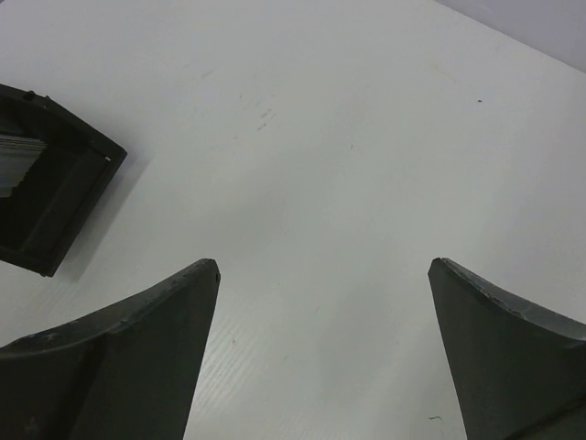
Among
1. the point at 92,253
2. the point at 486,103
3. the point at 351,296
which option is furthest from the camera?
the point at 486,103

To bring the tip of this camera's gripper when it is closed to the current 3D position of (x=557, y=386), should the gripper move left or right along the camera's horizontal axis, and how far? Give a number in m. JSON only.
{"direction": "right", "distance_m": 0.035}

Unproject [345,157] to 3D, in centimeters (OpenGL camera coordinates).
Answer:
(5.1, 6.0, -37.7)

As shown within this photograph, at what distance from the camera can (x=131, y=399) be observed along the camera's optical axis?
0.088 meters

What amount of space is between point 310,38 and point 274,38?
0.040 meters

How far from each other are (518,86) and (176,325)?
1.415 ft

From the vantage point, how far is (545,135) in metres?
0.378

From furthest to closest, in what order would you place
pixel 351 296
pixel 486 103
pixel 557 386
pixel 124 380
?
1. pixel 486 103
2. pixel 351 296
3. pixel 124 380
4. pixel 557 386

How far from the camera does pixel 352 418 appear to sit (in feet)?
0.973

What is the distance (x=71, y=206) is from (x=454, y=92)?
37.2cm

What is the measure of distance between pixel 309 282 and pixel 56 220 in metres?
0.205

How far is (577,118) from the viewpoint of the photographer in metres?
0.383

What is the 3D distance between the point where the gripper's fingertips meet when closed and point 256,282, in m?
0.196

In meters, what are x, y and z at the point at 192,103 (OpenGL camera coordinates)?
(-0.099, 0.117, -0.406)

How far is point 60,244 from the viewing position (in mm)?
323

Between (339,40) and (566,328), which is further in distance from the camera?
(339,40)

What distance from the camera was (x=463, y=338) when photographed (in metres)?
0.112

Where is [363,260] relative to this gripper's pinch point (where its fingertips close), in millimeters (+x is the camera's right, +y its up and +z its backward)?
(50, -18, -191)

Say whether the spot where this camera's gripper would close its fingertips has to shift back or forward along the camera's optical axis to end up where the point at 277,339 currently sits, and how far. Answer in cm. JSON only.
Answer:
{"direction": "forward", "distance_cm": 17.1}

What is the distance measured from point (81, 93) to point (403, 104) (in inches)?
12.83

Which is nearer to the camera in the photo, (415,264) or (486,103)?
(415,264)

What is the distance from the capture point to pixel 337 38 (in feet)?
1.410

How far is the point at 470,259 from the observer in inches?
13.21

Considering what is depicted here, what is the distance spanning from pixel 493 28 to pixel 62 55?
0.470 metres

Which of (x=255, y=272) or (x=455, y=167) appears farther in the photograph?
(x=455, y=167)

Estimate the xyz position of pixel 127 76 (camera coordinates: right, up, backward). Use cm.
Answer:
(-16.9, 14.8, -42.2)

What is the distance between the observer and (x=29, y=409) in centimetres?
6.2
